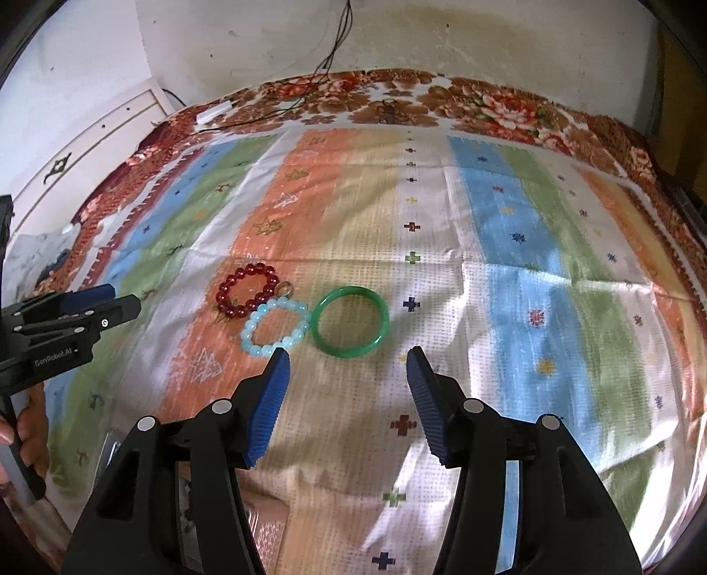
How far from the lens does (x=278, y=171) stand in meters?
0.44

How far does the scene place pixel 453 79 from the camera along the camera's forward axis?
2.043 feet

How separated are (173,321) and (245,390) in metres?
0.25

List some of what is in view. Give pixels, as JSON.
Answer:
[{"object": "pale blue bead bracelet", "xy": [274, 326]}, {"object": "small ring-like charm", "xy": [285, 290]}, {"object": "green bangle", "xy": [349, 320]}, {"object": "red bead bracelet", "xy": [248, 290]}]

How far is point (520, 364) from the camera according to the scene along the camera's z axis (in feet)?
0.68

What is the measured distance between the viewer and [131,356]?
0.23 m

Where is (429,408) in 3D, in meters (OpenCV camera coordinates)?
(0.027, 0.041, 0.085)

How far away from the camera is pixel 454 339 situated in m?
0.23

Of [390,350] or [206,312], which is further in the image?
[206,312]

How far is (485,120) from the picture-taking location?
56.5cm

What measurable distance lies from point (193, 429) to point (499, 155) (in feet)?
2.00

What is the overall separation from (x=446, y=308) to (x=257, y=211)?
29.8cm

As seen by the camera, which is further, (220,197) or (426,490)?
(220,197)

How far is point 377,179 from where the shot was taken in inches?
15.63

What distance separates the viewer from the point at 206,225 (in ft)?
1.20

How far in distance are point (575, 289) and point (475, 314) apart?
0.496 ft

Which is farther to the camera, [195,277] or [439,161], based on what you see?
[439,161]

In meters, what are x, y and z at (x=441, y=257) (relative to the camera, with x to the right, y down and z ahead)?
(0.097, -0.035, 0.284)
